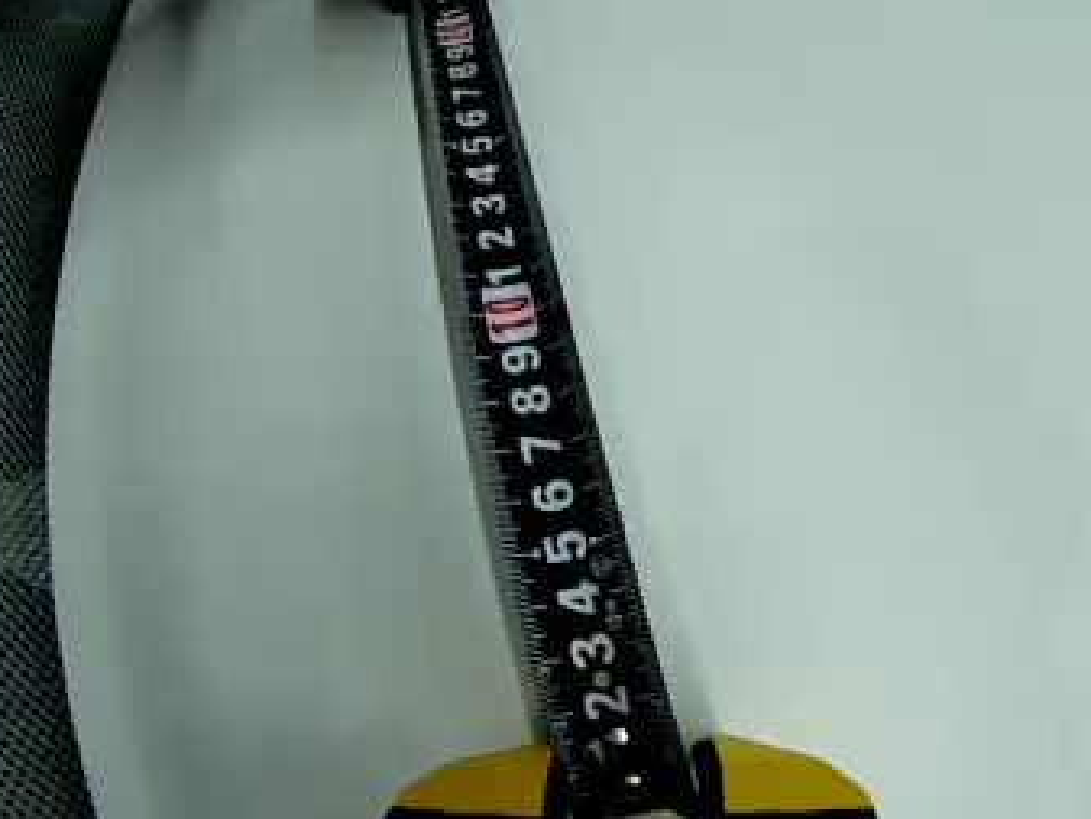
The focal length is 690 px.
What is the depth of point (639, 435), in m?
0.148
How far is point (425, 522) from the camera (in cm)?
14.2
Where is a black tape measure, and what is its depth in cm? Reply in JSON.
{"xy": [564, 558], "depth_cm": 11.9}
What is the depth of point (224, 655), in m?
0.131
